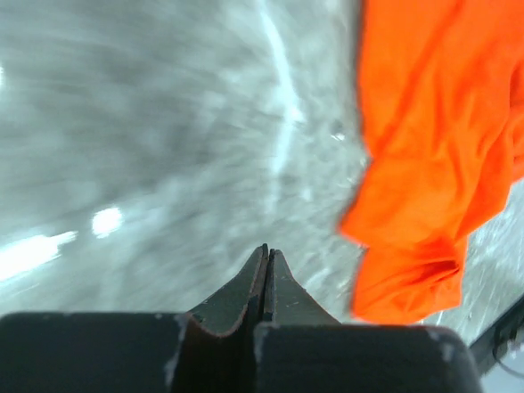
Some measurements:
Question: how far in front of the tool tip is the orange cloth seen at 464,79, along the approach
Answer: About 0.170m

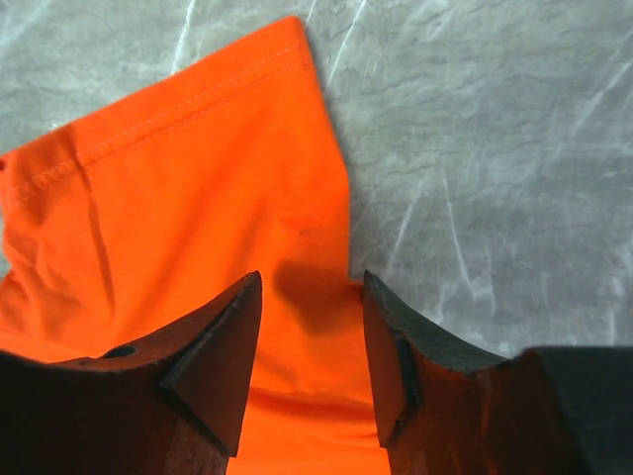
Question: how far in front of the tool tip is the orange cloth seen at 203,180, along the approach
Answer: About 0.042m

